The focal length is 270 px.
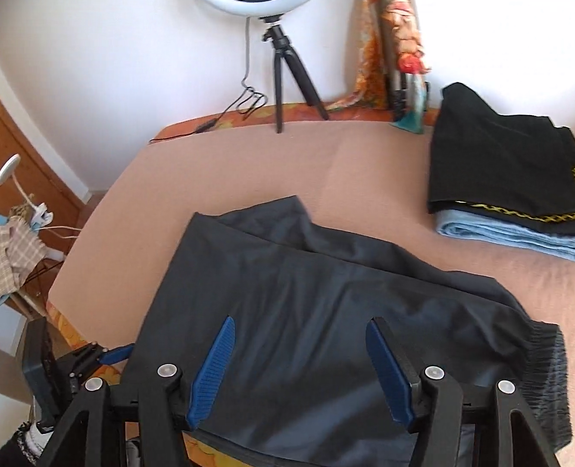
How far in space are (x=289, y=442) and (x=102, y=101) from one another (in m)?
1.114

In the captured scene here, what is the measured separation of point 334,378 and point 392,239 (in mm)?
169

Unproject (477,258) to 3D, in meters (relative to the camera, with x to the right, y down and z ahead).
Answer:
(0.217, 0.026, 0.247)

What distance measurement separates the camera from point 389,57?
333mm

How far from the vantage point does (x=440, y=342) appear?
0.621ft

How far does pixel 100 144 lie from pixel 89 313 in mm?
983

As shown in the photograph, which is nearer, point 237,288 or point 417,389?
point 417,389

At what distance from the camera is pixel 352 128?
1.439ft

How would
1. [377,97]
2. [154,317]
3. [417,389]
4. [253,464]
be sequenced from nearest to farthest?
[417,389]
[253,464]
[154,317]
[377,97]

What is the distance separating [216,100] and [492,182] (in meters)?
0.644

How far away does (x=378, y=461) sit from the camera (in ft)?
0.488

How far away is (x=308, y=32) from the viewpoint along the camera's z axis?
1.325 feet

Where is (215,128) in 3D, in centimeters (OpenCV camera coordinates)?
(-17.5, -25.6, 59.3)

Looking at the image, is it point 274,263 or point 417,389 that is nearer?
point 417,389

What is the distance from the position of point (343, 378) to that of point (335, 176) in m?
0.272

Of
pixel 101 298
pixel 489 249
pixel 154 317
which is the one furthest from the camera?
pixel 101 298

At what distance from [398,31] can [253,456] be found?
0.541 m

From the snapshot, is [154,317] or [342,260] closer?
[342,260]

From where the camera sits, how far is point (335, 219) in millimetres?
331

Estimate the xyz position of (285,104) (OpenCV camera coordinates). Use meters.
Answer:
(-0.007, -0.302, 0.568)

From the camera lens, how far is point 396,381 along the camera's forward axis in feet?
0.235

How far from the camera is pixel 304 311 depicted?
0.820ft

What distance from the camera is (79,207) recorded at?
1437 mm
